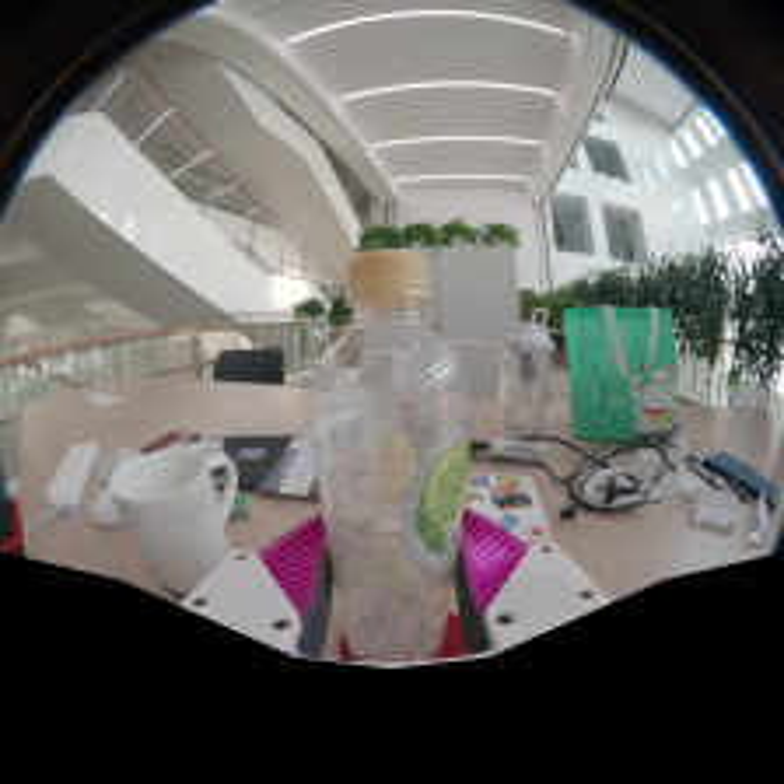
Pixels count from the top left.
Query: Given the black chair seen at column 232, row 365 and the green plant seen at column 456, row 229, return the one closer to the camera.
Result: Comparing how far the black chair seen at column 232, row 365 and the green plant seen at column 456, row 229 are from the camera, the nearer is the black chair.
